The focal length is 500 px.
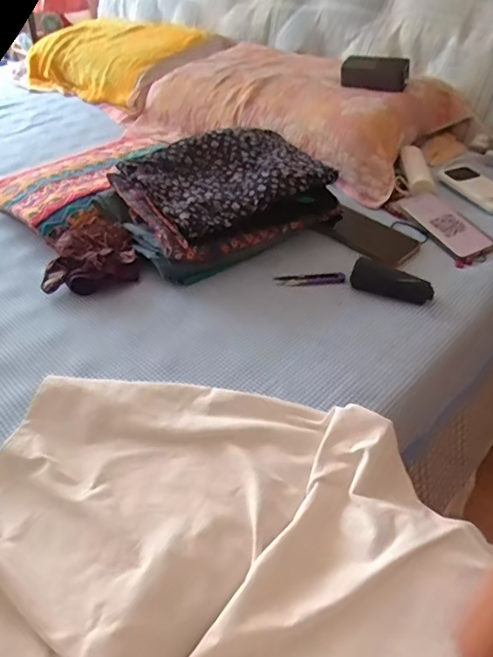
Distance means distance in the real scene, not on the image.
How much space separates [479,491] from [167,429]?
761 mm

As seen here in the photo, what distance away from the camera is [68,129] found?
3.791 ft

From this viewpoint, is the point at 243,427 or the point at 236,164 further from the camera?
the point at 236,164

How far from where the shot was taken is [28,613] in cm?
38.6

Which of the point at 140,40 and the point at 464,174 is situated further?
the point at 140,40

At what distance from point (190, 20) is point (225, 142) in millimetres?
968

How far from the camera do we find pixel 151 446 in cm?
50.9

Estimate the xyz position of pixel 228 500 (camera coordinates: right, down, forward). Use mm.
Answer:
(-17, 158, 470)

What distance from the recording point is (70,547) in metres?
0.438

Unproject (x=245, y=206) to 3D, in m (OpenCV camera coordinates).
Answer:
(-0.001, -0.177, 0.710)

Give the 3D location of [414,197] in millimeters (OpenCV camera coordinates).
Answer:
(291, -227, 851)

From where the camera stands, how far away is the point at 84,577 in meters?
0.420

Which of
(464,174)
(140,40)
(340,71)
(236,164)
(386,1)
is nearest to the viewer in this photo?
(236,164)

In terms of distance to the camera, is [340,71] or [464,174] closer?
[464,174]

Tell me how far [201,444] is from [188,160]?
46.3 centimetres

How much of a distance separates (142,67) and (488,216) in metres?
0.894

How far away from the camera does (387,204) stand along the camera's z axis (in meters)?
0.861

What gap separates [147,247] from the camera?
71.7 centimetres

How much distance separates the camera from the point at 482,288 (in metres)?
0.721

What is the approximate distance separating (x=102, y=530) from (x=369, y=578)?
22.8cm

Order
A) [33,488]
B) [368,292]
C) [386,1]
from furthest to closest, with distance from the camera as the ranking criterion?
[386,1] → [368,292] → [33,488]

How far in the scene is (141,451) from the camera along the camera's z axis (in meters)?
0.505

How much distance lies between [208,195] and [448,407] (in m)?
0.473
